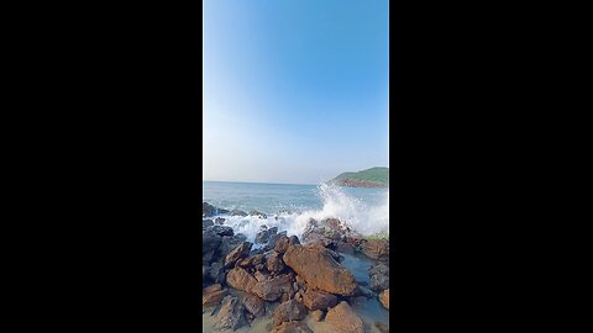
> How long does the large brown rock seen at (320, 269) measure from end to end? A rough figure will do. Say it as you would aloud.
One hundred centimetres
